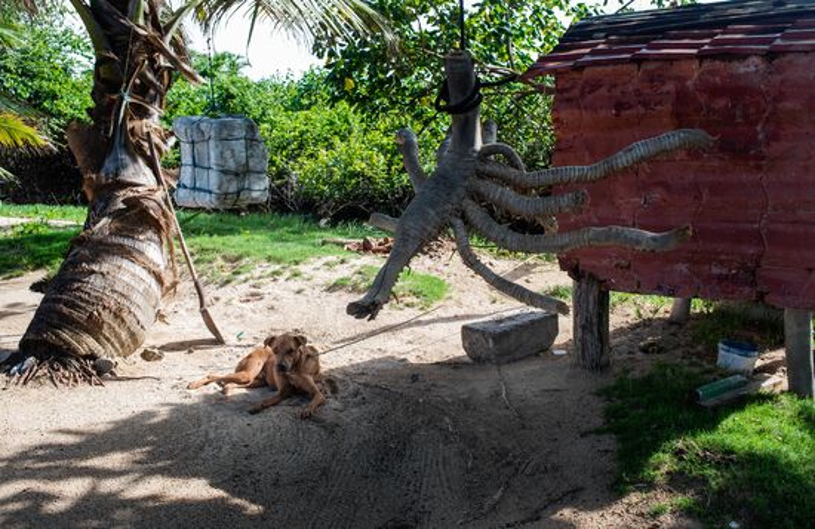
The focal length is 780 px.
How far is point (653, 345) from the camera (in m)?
7.996
